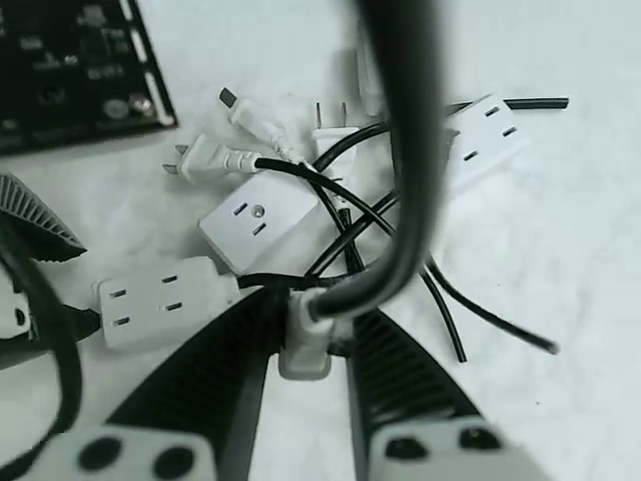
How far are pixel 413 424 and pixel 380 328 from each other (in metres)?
0.04

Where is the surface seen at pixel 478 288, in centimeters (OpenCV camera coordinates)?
(7.2, 2.4, 20.2)

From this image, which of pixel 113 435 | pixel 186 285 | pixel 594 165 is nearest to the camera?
pixel 113 435

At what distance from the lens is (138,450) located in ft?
0.24

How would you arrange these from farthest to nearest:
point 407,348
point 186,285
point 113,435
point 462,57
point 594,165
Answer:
1. point 462,57
2. point 594,165
3. point 186,285
4. point 407,348
5. point 113,435

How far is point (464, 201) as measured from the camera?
0.21 meters

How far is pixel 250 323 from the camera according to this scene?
0.383 ft

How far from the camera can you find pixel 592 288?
19.8 centimetres

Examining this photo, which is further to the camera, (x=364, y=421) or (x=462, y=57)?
(x=462, y=57)

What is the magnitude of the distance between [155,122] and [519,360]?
0.690 feet

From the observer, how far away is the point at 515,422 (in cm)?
18.4

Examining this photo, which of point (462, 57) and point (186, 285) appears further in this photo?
point (462, 57)

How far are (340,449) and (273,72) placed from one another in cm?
18.8

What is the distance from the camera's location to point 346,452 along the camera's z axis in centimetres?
18.6

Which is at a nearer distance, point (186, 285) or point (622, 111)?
point (186, 285)

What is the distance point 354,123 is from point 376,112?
0.01 metres

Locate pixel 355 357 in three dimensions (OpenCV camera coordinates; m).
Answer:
(0.009, 0.029, 0.106)

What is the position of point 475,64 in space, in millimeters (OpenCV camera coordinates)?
(83, -88, 237)

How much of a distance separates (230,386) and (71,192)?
0.612 feet

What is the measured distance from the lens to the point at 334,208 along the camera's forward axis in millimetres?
210

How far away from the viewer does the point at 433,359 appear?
0.10m

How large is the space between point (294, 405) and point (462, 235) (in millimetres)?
106

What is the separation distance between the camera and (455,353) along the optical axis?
194 millimetres
